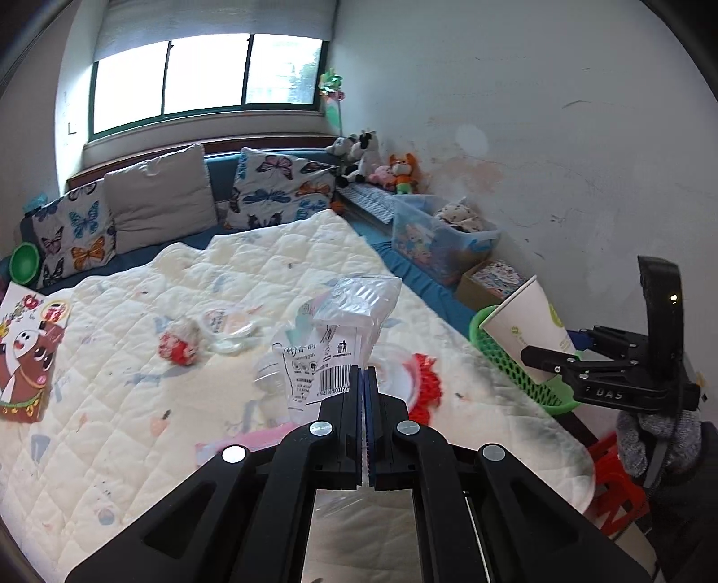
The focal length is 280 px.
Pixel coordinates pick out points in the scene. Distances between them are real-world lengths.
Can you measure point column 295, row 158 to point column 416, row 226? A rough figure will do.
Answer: 87 cm
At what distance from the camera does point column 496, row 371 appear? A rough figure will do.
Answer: 34 cm
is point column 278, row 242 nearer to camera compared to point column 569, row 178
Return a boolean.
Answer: True
